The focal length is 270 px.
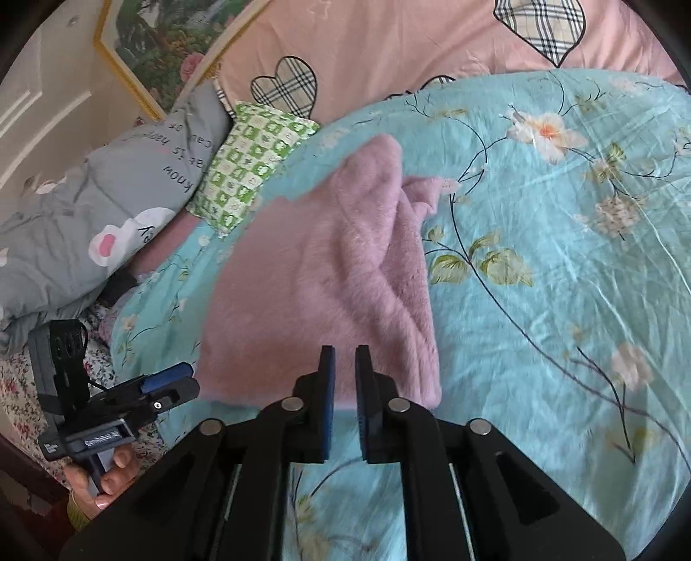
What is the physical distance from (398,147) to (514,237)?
145 millimetres

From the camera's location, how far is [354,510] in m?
0.12

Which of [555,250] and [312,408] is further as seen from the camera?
[555,250]

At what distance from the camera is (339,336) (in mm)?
163

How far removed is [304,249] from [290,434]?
0.15m

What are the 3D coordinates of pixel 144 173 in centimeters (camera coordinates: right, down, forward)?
(-47.5, -26.8, 46.4)

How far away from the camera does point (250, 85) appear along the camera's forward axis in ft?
1.69

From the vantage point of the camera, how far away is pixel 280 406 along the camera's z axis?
0.08 metres

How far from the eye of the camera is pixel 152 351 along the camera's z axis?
0.38 metres

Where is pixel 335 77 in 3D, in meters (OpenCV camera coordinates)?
(-0.014, -0.441, 0.440)

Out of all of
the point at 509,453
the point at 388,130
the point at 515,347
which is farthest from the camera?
the point at 388,130

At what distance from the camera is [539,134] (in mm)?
219

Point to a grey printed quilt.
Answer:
[108, 207]

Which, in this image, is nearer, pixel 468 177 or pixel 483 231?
pixel 483 231

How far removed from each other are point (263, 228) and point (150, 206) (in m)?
0.40

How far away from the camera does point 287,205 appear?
0.35 m

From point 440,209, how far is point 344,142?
29.2 cm

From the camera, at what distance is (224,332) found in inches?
8.87
